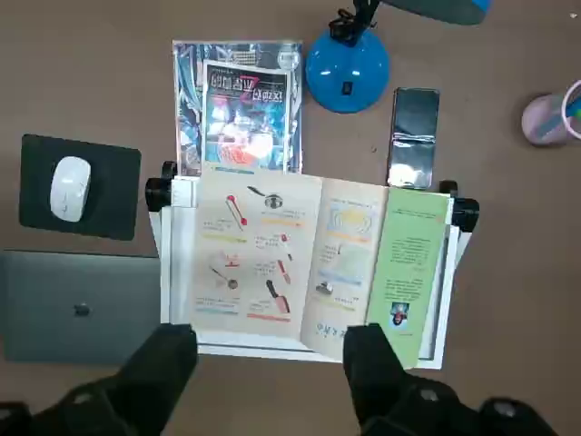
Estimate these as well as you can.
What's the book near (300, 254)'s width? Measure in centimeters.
32.5

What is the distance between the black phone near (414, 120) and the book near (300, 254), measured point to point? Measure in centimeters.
30.7

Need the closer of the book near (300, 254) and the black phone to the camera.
book

